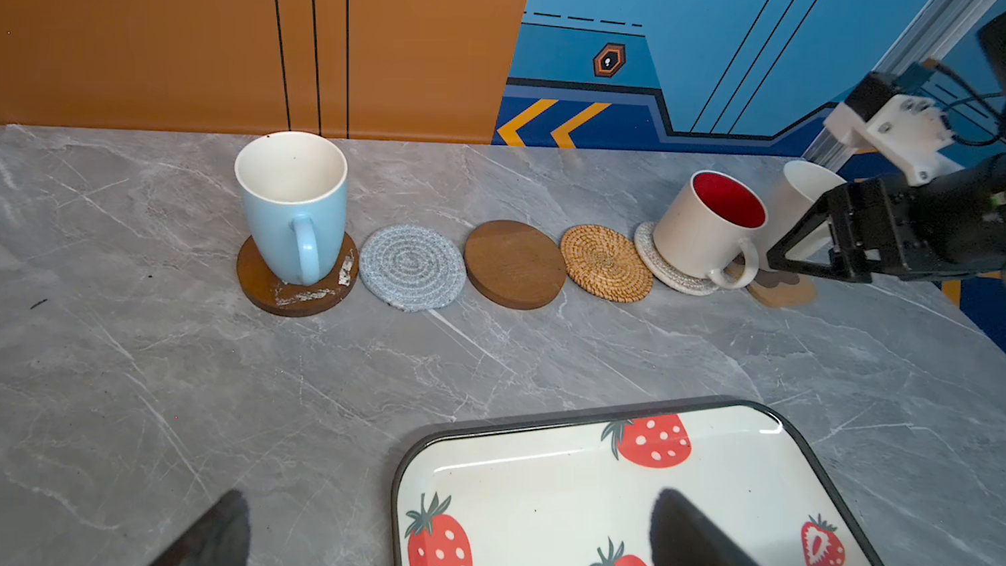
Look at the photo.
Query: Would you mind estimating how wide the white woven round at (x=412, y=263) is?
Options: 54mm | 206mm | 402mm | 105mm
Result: 105mm
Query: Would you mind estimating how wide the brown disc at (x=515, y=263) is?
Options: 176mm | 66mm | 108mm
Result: 108mm
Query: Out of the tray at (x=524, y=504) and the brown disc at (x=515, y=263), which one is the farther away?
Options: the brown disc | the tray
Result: the brown disc
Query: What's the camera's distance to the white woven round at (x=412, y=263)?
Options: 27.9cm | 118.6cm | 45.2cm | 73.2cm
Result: 45.2cm
